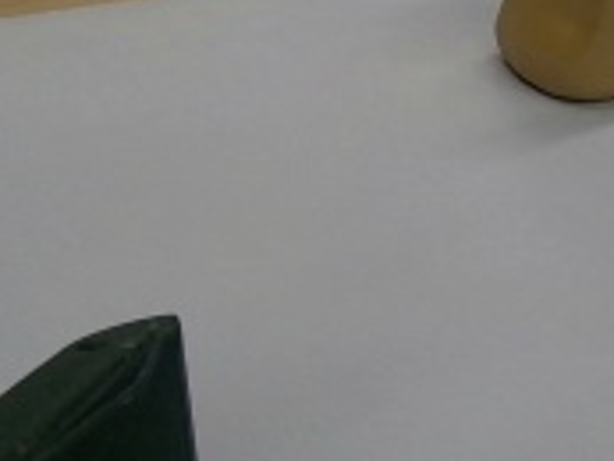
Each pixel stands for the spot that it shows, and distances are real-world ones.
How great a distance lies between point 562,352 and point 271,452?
0.270 feet

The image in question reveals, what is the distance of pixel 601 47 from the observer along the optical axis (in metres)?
0.295

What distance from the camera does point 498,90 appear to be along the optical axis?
0.326 metres

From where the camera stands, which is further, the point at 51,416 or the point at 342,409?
the point at 342,409

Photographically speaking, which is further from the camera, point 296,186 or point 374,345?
point 296,186

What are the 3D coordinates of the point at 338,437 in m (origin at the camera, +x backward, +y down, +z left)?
(-0.184, 0.050, -0.008)

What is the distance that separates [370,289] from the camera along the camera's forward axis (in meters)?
0.227

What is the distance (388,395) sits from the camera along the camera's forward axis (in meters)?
0.194

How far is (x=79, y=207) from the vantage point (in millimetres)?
262

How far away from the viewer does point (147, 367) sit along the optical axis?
0.082 m

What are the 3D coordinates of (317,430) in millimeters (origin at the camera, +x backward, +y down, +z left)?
(-186, 48, -3)

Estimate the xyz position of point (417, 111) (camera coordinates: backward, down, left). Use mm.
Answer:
(-311, -47, -45)

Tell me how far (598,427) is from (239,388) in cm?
9.1

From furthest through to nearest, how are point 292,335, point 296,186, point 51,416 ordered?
1. point 296,186
2. point 292,335
3. point 51,416

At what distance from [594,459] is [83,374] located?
0.137 m

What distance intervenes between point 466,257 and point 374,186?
4.7cm

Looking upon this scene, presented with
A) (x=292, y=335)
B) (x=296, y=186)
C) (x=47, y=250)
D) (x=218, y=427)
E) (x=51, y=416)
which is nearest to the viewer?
(x=51, y=416)

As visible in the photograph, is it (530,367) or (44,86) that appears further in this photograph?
(44,86)

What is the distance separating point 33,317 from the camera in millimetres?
223

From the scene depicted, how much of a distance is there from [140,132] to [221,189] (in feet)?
0.156

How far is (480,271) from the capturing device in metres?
0.232

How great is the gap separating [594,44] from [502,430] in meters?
0.180

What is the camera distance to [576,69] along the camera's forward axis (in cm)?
30.2
